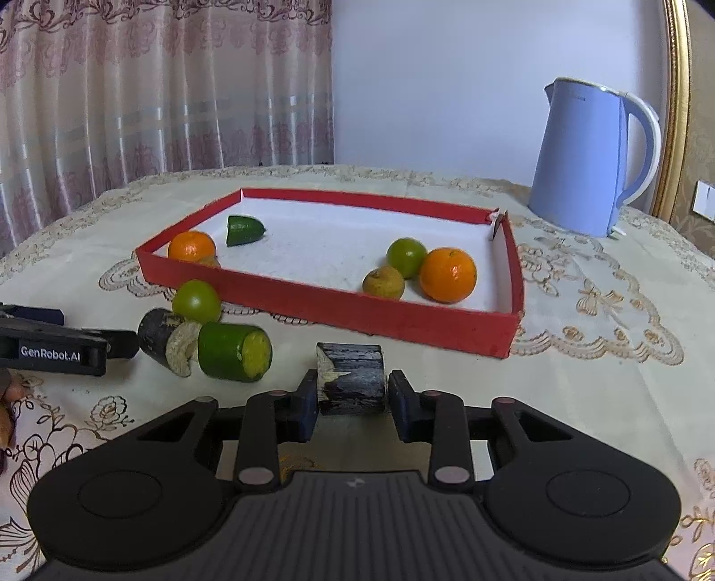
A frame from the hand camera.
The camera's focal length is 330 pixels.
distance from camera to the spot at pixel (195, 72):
785mm
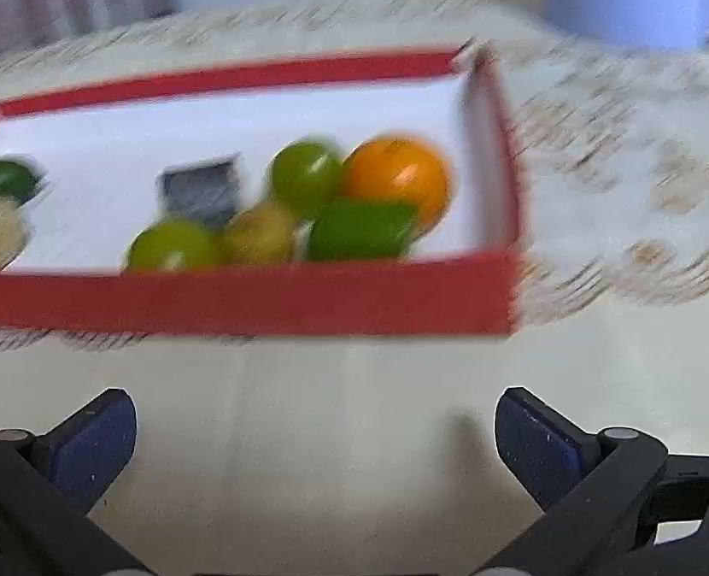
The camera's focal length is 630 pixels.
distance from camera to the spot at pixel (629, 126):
319mm
